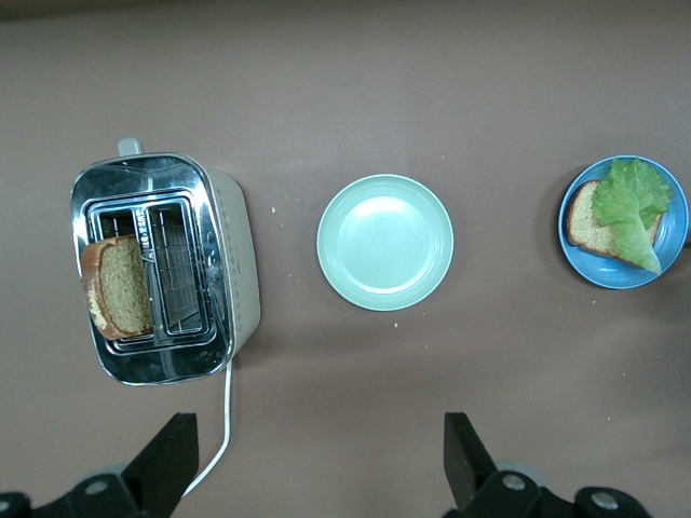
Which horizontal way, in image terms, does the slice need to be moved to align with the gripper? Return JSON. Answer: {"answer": "right"}
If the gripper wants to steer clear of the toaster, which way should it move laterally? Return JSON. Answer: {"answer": "right"}
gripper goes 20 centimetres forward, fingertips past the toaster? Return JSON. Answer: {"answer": false}
